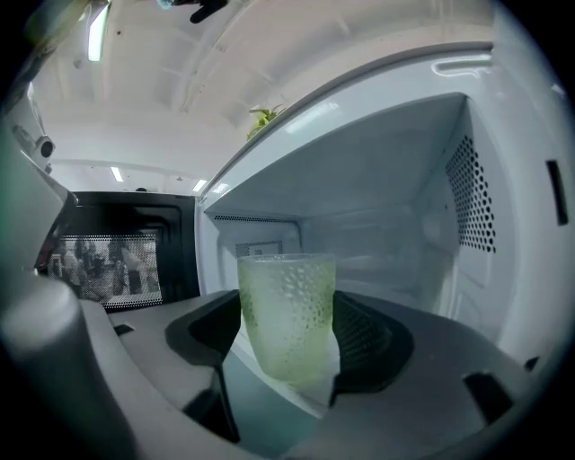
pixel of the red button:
No red button in this image.
